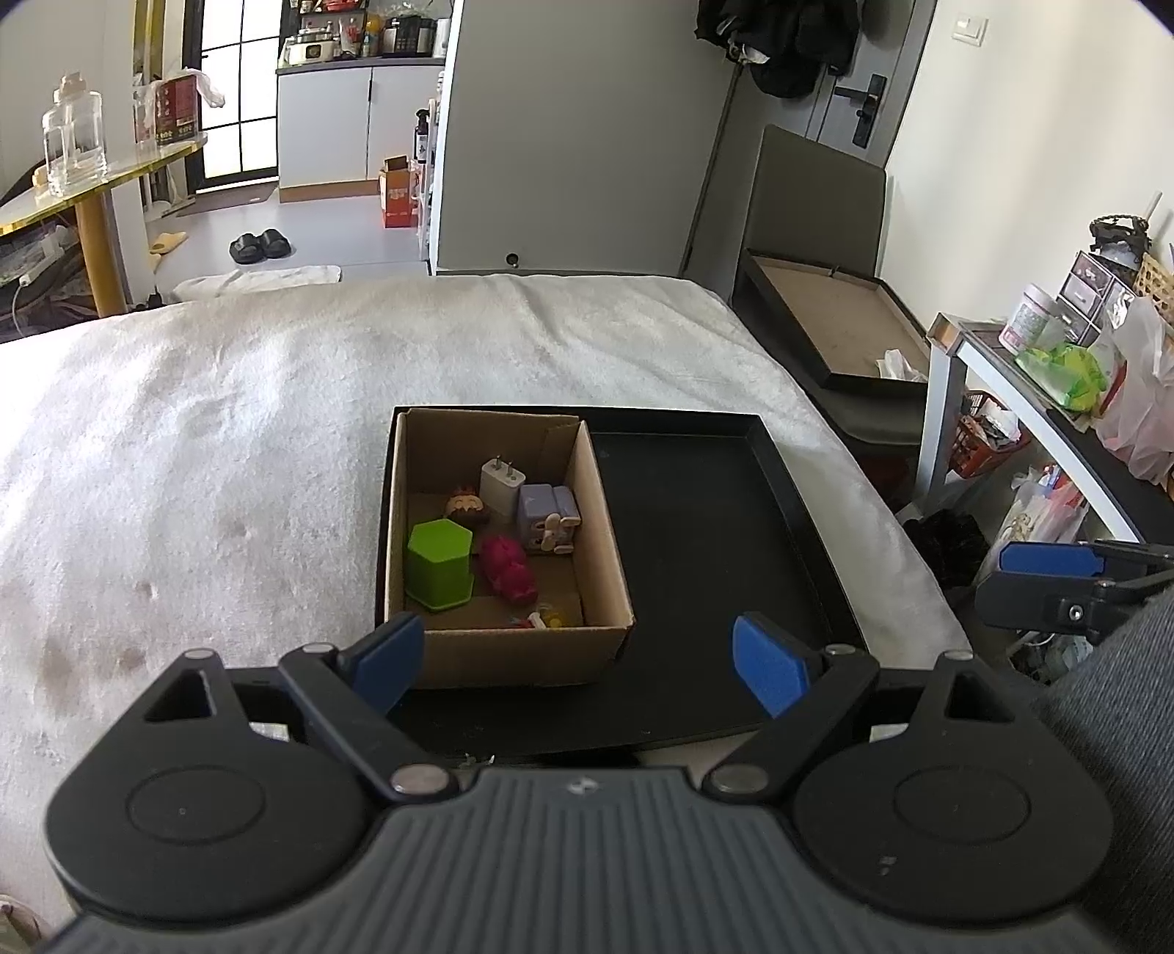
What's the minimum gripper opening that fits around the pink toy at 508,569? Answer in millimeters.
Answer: 34 mm.
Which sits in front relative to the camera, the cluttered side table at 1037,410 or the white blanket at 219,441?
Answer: The cluttered side table.
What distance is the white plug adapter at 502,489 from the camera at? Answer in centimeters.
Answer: 43.5 cm.
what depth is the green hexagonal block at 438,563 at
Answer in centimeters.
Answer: 36.3 cm.
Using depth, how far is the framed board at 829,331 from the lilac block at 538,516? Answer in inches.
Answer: 28.4 in.
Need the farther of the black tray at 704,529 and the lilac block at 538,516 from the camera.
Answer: The black tray.
